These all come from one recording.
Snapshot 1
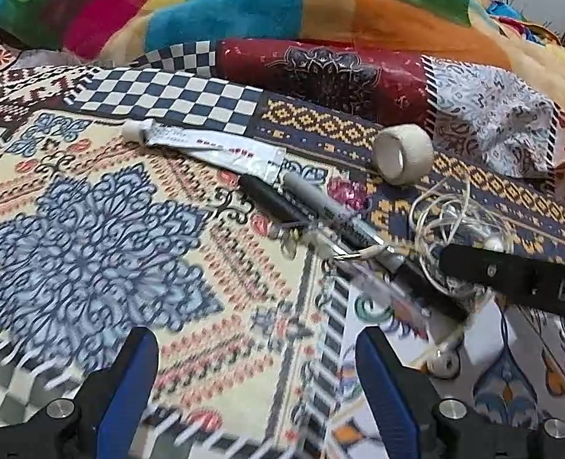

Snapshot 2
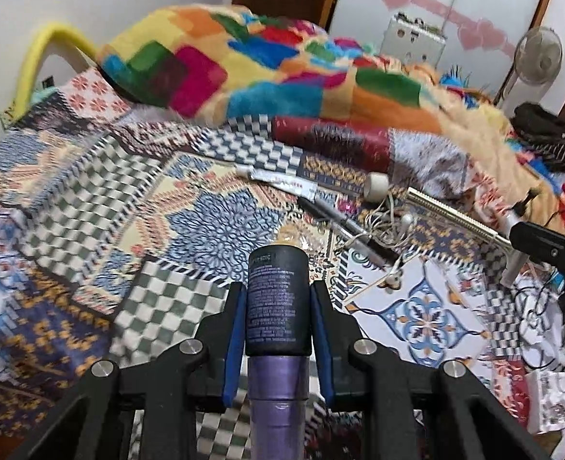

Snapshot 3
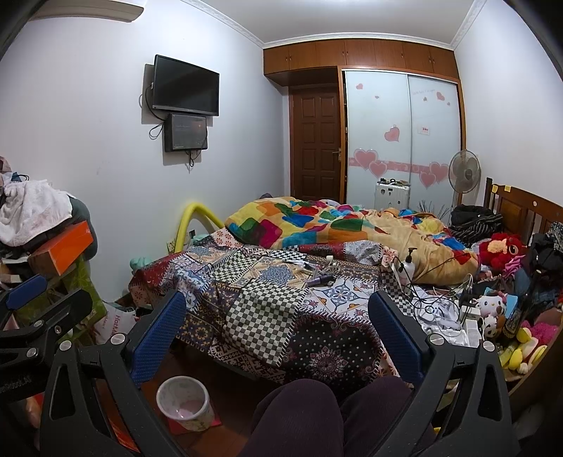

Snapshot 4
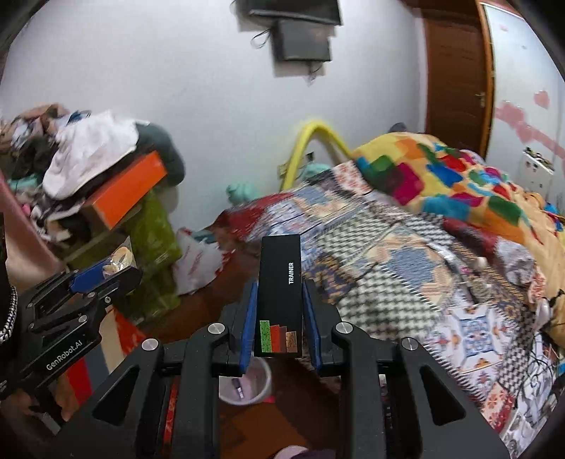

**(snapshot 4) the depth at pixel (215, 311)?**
about 94 centimeters

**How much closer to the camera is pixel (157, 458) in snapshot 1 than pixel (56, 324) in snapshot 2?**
8 centimeters

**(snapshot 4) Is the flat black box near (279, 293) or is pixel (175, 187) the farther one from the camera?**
pixel (175, 187)

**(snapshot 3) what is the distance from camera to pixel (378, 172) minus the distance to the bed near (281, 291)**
about 157 centimeters

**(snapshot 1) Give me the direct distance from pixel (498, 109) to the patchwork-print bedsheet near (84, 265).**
about 38 centimeters

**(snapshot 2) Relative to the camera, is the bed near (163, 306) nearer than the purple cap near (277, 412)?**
no

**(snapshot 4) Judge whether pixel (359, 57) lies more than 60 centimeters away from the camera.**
yes

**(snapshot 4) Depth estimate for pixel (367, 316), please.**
about 39 centimeters

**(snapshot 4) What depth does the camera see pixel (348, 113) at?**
about 147 centimeters

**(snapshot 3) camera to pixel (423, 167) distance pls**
about 199 centimeters

